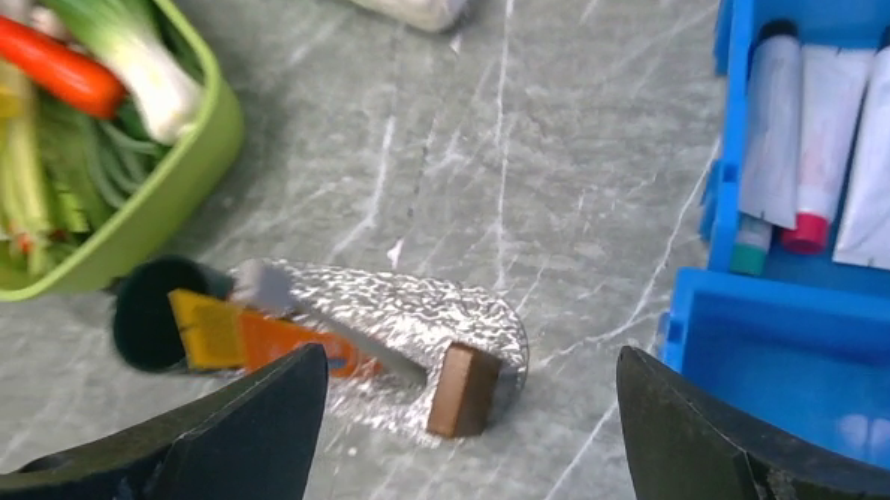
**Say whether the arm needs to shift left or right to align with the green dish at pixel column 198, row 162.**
Left.

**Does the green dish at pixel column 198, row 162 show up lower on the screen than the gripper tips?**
No.

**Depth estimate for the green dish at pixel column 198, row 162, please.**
Around 48.9 centimeters.

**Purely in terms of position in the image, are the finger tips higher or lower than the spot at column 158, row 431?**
Higher.

